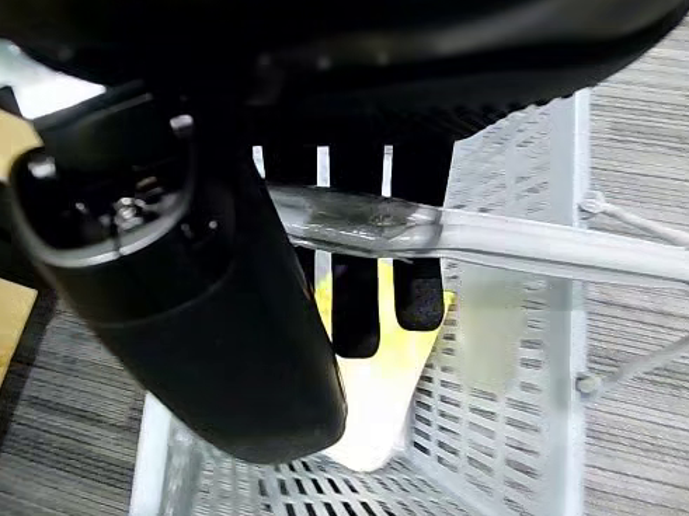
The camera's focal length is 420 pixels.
How far into the scene is the spot at pixel column 467, row 421, counting from the camera? Tell me briefly.
Answer:
Approximately 30.0 centimeters.
Can you tell how far the spot at pixel column 149, row 446 is from the camera? Tell me briefly.
Answer:
The depth is 18.6 centimeters.
What's the depth of the spot at pixel column 3, row 211 in this frame? Tell me briefly.
Answer:
Roughly 46.1 centimeters.
Compute the norm of the vector from the spot at pixel column 3, row 211 to the spot at pixel column 45, row 244. Tell me briefly.
Answer:
~54.0 centimeters
Quick one: depth of the spot at pixel column 611, row 407? Tell me briefly.
Answer:
I'd say 52.0 centimeters.
